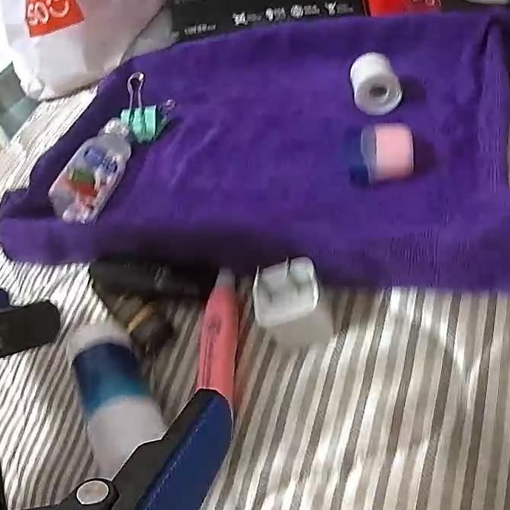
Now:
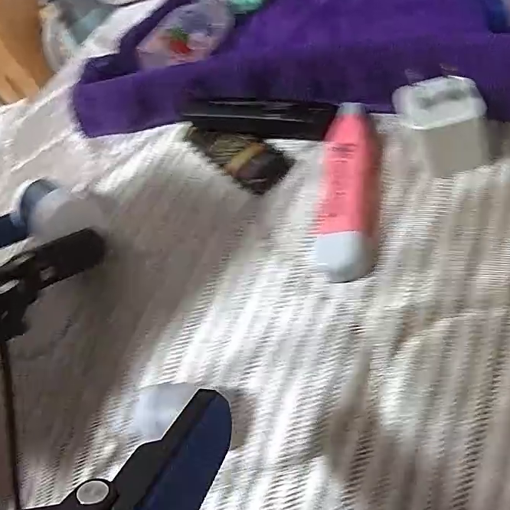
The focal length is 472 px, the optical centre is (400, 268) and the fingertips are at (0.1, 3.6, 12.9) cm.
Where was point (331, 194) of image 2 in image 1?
[205, 366]
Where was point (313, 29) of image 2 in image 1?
[203, 169]
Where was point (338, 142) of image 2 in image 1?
[212, 314]
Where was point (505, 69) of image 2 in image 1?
[350, 253]
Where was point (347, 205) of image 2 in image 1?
[217, 378]
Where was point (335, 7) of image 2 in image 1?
[224, 142]
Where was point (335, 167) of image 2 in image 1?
[209, 340]
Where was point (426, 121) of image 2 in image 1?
[269, 314]
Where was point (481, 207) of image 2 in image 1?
[325, 383]
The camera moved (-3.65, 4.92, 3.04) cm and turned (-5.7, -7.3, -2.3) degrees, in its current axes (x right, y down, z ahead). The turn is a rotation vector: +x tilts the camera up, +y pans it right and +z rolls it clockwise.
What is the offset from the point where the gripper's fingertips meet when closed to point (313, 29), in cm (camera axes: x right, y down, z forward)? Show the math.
Same point in image 1: (203, 169)
Lens distortion: too large to triangulate
Estimated depth ~ 25.2 cm
Right of the camera ~ -5.2 cm
Down from the camera ~ -14.3 cm
From the fingertips = (right, down, depth) - fingertips = (-5.2, -14.3, 25.2) - (0.1, 3.6, 12.9) = (-5.3, -17.9, 12.3) cm
If I closed now, would that point be between the fingertips? no
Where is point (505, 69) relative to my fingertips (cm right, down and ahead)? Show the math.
Same point in image 1: (350, 253)
Lens distortion: too large to triangulate
Estimated depth ~ 16.2 cm
Right of the camera ~ 3.9 cm
Down from the camera ~ -7.5 cm
From the fingertips = (right, down, depth) - fingertips = (3.9, -7.5, 16.2) - (0.1, 3.6, 12.9) = (3.8, -11.1, 3.3) cm
If I closed now, would that point be between the fingertips? no
